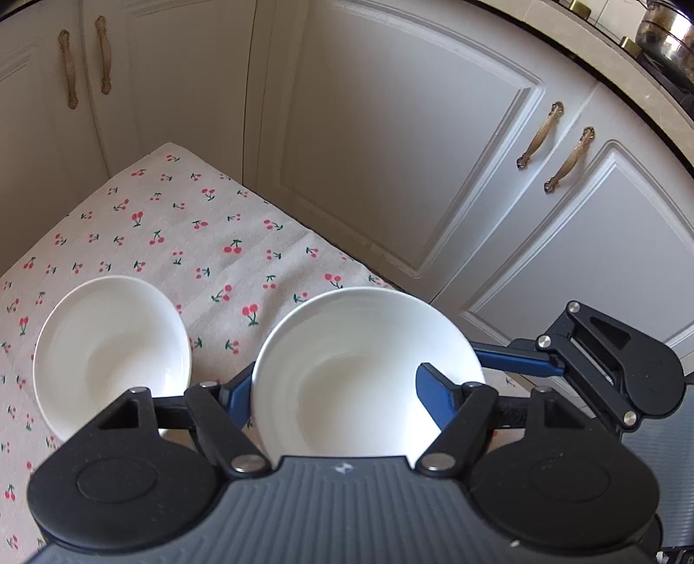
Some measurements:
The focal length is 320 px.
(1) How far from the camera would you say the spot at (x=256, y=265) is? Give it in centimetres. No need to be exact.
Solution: 25
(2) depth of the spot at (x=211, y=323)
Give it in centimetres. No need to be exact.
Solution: 22
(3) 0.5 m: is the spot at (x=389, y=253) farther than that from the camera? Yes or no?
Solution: yes
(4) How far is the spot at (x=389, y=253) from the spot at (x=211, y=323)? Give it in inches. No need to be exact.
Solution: 24
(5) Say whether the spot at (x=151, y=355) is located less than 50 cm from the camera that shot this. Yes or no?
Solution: yes
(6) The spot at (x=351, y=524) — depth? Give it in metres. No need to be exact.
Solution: 0.04
